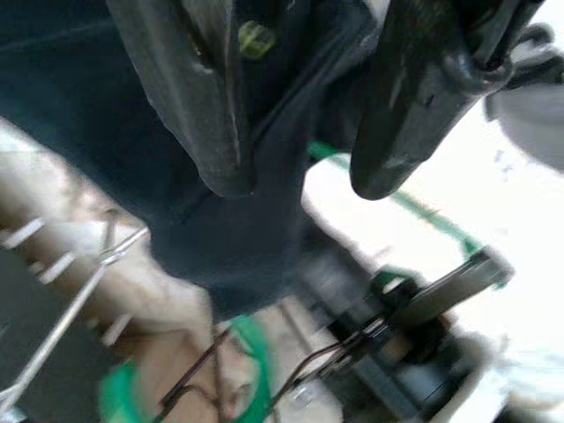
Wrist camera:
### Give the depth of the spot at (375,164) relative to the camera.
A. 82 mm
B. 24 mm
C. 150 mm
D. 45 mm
A

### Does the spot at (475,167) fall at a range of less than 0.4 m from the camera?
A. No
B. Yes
A

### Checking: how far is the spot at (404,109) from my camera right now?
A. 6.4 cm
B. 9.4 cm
A

